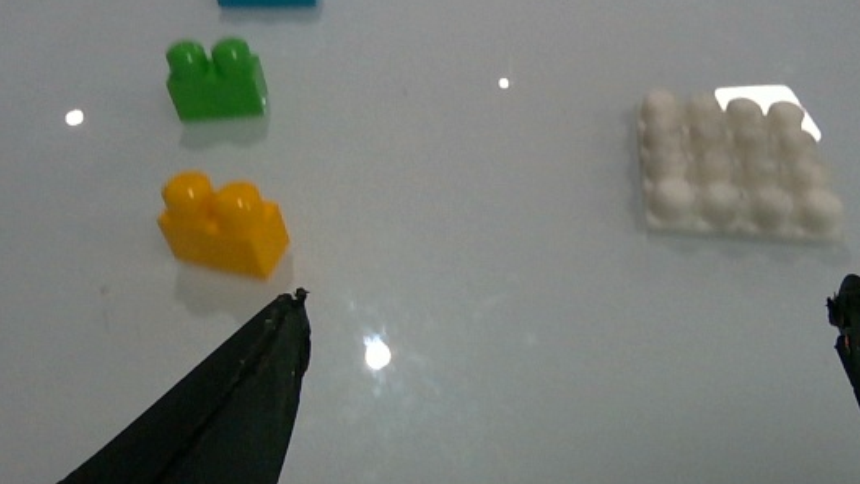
- How far does the TCP still need to travel forward to reach the level of the small orange-yellow two-stud plastic brick? Tell me briefly.
- Looks like 220 millimeters.
- how far left-right is the small orange-yellow two-stud plastic brick relative to the hand
Tell me briefly.
- Estimate: 160 millimeters to the left.
